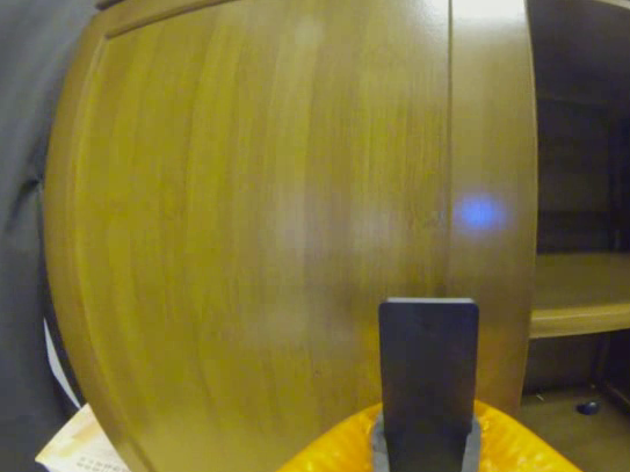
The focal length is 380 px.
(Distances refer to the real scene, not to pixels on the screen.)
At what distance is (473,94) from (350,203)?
0.278 feet

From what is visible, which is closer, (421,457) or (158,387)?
(421,457)

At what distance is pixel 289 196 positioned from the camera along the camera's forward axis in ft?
0.60

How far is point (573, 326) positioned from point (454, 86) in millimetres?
155

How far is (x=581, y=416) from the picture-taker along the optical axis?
0.40 metres

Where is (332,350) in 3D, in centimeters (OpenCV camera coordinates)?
(0.6, 6.6, 18.1)

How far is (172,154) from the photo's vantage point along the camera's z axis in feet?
0.65

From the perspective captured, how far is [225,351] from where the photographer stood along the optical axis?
0.648ft

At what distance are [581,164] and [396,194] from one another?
1.527 feet

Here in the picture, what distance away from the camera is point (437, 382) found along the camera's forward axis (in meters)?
0.12

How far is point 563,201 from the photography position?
0.46 m

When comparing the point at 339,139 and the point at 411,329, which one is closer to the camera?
the point at 411,329

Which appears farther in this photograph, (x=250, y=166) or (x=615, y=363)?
(x=615, y=363)

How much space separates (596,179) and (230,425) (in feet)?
1.94

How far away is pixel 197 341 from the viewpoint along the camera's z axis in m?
0.20

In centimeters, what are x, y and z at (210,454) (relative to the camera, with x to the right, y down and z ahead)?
(-8.6, 16.7, 21.2)

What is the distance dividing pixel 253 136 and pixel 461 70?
111 mm

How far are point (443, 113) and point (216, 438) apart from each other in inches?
10.21

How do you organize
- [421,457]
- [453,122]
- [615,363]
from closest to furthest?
[421,457], [453,122], [615,363]

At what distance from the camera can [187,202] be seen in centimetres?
19.7

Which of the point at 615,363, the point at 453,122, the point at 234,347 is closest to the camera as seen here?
the point at 453,122

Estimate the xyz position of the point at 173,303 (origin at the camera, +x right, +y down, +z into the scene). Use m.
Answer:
(-0.085, 0.043, 0.204)

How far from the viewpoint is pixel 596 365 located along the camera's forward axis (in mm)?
470
